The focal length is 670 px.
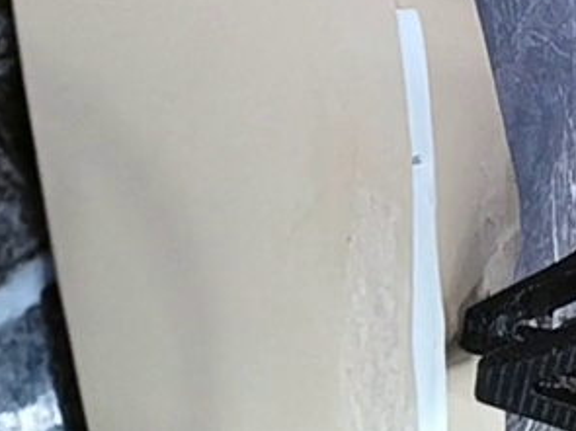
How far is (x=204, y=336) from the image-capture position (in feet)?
0.341

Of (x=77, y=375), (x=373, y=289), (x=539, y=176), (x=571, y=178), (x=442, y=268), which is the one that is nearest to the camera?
(x=77, y=375)

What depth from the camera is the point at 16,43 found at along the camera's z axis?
79mm

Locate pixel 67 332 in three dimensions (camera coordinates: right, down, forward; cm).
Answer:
(-3.0, 1.6, 8.6)

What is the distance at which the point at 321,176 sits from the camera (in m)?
0.129

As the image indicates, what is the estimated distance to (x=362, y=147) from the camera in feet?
0.465

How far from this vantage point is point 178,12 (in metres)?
0.099

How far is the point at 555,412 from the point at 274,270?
0.106 metres

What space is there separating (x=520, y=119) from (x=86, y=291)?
0.187 m

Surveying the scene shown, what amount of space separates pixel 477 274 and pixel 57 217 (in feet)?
0.473

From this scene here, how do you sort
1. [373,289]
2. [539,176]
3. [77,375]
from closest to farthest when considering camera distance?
[77,375], [373,289], [539,176]

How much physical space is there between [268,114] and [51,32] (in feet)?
0.144

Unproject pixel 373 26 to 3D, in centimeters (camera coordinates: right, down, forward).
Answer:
(2.0, -4.2, 14.7)

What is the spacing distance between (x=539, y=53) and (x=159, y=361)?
0.215 m

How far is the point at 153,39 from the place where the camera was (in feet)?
0.313

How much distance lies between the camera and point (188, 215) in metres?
0.101

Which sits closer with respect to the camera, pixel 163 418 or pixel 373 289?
pixel 163 418

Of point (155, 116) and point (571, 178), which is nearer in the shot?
point (155, 116)

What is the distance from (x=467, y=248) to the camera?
0.190 m

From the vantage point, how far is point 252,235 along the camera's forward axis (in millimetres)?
113

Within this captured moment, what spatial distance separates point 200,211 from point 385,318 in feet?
0.213

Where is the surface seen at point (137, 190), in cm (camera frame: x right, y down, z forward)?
(-2.1, -0.4, 9.3)
